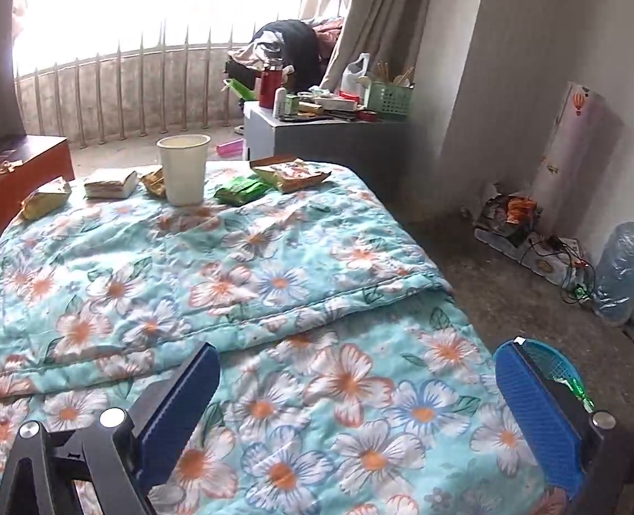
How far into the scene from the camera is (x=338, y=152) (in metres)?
1.186

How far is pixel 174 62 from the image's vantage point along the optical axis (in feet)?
5.961

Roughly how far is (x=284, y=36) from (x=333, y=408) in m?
1.597

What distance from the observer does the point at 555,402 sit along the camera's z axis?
65 millimetres

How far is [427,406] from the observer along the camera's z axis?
24.8 cm

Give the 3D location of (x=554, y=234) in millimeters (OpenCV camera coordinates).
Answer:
(1131, -109, 1355)

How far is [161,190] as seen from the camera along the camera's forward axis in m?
0.433

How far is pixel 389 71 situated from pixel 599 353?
1.437 m

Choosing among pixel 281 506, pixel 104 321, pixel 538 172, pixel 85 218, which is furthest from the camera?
pixel 538 172

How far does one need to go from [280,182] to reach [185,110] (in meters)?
2.007

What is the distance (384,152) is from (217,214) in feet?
3.350

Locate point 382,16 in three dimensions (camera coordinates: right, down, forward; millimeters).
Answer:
(248, -1018, 1164)

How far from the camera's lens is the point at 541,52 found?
3.705 feet

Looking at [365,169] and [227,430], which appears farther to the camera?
[365,169]

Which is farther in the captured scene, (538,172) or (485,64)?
(538,172)

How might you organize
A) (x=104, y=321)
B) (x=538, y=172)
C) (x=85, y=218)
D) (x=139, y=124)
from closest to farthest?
(x=104, y=321)
(x=85, y=218)
(x=538, y=172)
(x=139, y=124)

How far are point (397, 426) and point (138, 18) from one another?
7.750ft

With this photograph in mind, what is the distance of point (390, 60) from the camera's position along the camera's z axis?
1.318 meters

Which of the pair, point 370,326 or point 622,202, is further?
point 622,202

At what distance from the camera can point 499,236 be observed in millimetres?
1259

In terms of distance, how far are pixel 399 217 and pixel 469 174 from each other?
40.8 cm

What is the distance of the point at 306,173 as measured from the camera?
512mm

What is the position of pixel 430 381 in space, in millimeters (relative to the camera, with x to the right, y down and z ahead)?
(95, 107, 268)
